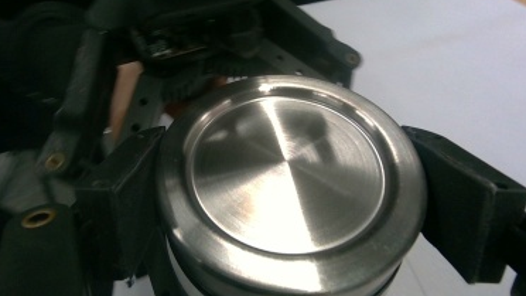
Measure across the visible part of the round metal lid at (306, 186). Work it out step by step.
Real span ~ 6.3 cm
Opposite edges: (159, 186), (423, 186)
Apparent span = 423 - 159 = 264 px
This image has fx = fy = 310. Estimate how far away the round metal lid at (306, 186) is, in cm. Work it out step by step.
Depth = focal length * real span / apparent span = 310 * 6.3 / 264 = 7.4 cm
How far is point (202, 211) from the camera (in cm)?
6.9
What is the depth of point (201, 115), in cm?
8.3
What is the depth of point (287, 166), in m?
0.077
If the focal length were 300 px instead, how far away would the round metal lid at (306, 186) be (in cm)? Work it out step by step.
Depth = focal length * real span / apparent span = 300 * 6.3 / 264 = 7.2 cm
